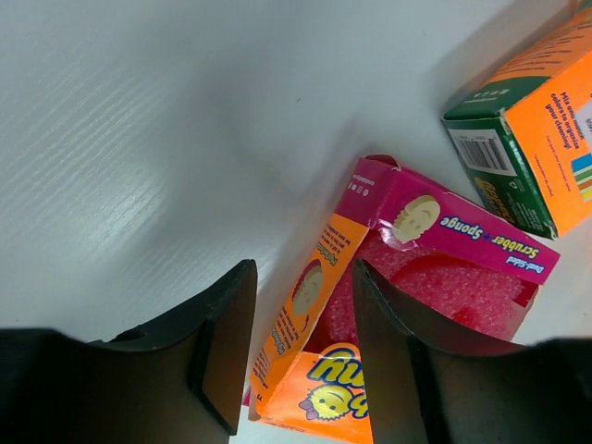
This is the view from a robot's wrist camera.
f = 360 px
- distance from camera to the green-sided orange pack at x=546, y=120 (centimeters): 14.9
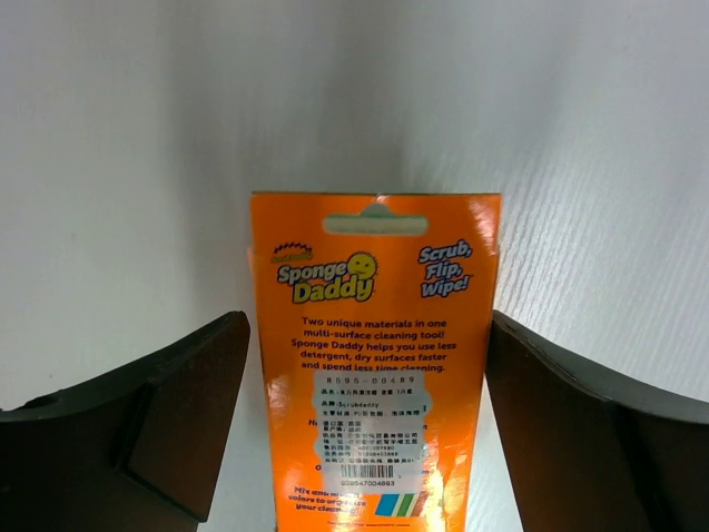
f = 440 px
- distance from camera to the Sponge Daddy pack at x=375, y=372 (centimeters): 13.1
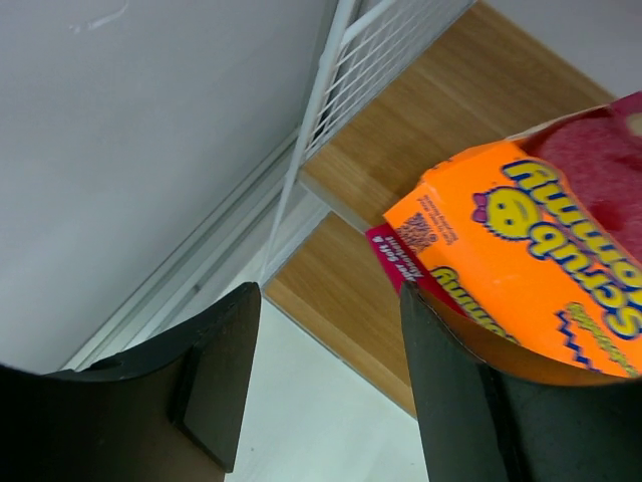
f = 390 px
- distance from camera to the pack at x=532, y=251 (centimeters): 13.8
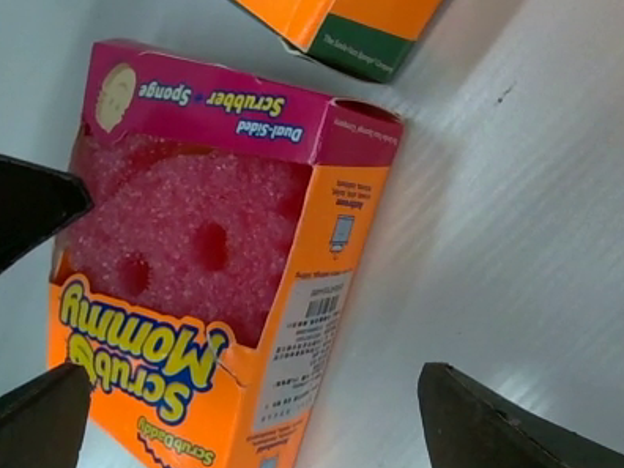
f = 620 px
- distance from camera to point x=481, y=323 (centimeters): 17.9
